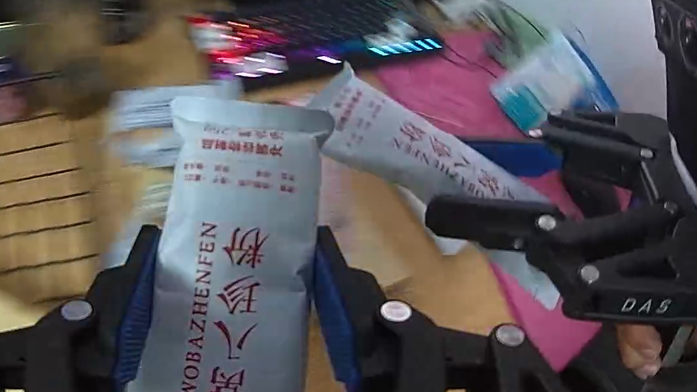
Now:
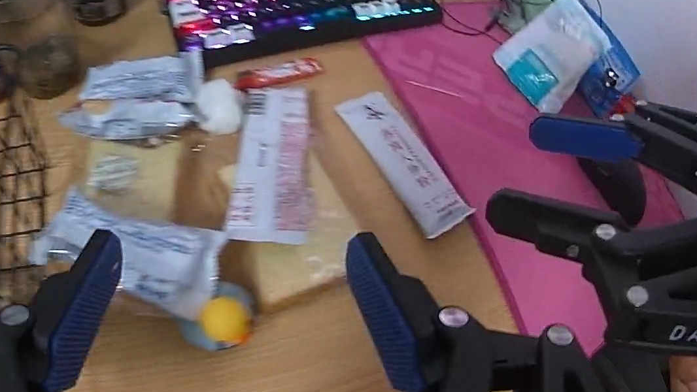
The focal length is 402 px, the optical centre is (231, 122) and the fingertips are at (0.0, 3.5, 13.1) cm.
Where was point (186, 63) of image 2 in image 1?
[221, 92]
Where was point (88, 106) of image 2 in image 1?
[139, 133]
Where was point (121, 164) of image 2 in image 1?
[168, 192]
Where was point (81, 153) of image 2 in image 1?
[125, 180]
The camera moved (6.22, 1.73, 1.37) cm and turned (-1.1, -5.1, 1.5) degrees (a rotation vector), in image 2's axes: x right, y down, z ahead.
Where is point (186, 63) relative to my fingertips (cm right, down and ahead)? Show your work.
Same point in image 1: (221, 92)
Lens distortion: small
With the camera's turn undone = (221, 92) rotated by (1.1, 5.1, -1.5) degrees = (256, 84)
Parallax in x = 256 - 186 = 70 px
Pixels from centre = 256 - 231 = 25 px
Depth = (focal length × move right - pixels from centre × move ahead) / parallax = (402 × 6.22 - 25 × 1.37) / 70 = (2500.44 - 34.25) / 70 = 2466.19 / 70 = 35.2 cm
Right of the camera = (x - centre x) × depth / focal length = (186 - 231) × 35.2 / 402 = -3.9 cm
Down from the camera = (y - centre y) × depth / focal length = (63 - 122) × 35.2 / 402 = -5.2 cm
From the fingertips = (right, down, depth) - fingertips = (-3.9, -5.2, 35.2) - (0.0, 3.5, 13.1) = (-3.9, -8.7, 22.1) cm
Is that point where the fingertips would close? no
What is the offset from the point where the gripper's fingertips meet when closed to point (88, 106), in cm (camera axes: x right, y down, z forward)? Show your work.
Same point in image 1: (139, 133)
Lens distortion: small
With the camera's turn undone = (139, 133) rotated by (1.1, 5.1, -1.5) degrees = (176, 127)
Parallax in x = 176 - 88 = 88 px
Pixels from centre = 176 - 231 = -55 px
Depth = (focal length × move right - pixels from centre × move ahead) / parallax = (402 × 6.22 - (-55) × 1.37) / 88 = (2500.44 - (-75.35)) / 88 = 2575.79 / 88 = 29.3 cm
Right of the camera ≈ -10.9 cm
Down from the camera ≈ -1.3 cm
From the fingertips = (right, down, depth) - fingertips = (-10.9, -1.3, 29.3) - (0.0, 3.5, 13.1) = (-10.9, -4.8, 16.2) cm
Is that point where the fingertips would close? no
